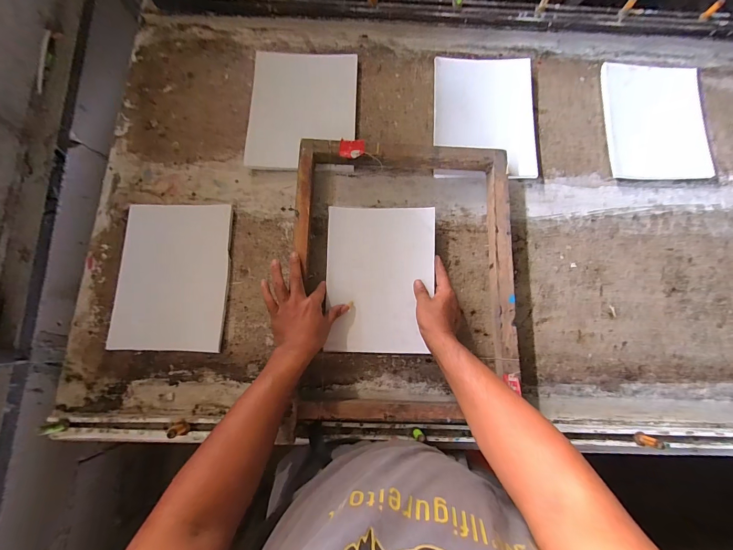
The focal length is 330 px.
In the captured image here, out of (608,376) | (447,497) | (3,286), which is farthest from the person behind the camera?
(3,286)

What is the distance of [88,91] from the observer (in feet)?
3.05

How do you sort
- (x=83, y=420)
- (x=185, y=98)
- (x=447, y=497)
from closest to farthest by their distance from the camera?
(x=447, y=497)
(x=83, y=420)
(x=185, y=98)

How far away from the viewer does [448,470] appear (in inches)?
16.23

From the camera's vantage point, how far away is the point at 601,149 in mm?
690

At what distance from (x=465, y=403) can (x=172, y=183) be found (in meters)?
0.66

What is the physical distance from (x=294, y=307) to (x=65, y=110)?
88.5 cm

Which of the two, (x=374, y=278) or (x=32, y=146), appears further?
(x=32, y=146)

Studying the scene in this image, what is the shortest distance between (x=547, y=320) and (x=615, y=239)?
0.22m

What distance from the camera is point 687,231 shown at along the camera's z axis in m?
0.66

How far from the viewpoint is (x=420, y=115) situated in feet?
2.31

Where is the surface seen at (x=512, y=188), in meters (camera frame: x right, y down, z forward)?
(0.298, -0.176, 0.677)

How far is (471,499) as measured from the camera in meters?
0.37

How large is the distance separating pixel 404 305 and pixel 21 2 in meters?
1.16

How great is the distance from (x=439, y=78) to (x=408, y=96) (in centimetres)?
7.4

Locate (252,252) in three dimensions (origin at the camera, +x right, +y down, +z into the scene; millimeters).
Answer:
(-218, -43, 634)

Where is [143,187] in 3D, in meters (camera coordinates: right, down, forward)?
(-0.435, -0.170, 0.648)

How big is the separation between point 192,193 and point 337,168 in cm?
28.9

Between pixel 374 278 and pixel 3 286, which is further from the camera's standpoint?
pixel 3 286

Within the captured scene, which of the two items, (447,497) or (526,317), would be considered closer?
(447,497)

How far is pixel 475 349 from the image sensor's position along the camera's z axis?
61.4cm

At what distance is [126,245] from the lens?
61.3cm

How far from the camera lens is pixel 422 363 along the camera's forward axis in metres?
0.60
